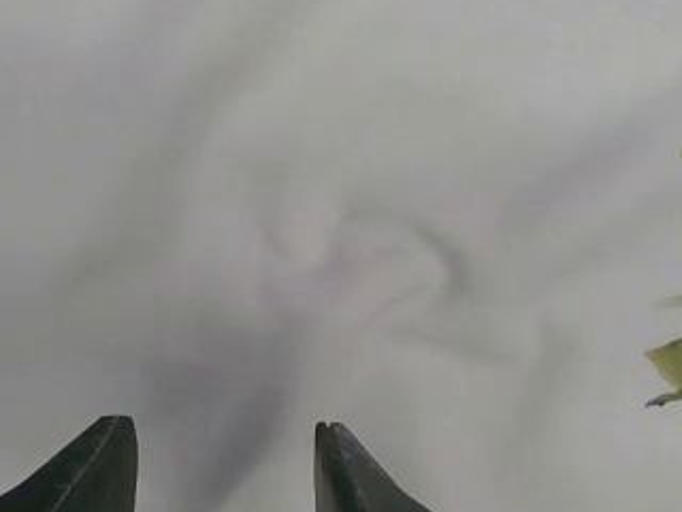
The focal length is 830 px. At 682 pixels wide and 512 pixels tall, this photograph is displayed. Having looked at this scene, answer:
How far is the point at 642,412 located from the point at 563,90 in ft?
0.246

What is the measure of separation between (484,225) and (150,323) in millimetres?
74

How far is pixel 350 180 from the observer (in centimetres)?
17.4

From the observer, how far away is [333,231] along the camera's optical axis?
0.175 m

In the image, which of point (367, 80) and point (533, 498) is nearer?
point (367, 80)

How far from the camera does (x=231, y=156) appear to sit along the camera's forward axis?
0.555 ft

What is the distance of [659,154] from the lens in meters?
0.183

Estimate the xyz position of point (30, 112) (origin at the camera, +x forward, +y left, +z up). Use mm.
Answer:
(162, 62, 29)

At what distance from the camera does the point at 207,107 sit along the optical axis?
0.167m

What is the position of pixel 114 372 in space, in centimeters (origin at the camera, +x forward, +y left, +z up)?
(17.4, 4.9, -2.5)

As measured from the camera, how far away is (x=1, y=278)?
0.166 meters

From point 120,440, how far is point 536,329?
9.8 cm

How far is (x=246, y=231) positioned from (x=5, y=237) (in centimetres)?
4.9

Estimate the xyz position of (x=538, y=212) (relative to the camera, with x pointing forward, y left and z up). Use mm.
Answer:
(181, -42, 9)

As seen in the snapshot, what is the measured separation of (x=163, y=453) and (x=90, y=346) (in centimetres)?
2.9

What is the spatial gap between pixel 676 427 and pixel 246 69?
0.413 feet

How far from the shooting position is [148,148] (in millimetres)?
166

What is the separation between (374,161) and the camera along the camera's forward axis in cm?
17.4

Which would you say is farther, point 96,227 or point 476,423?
point 476,423

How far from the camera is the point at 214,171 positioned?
0.555ft
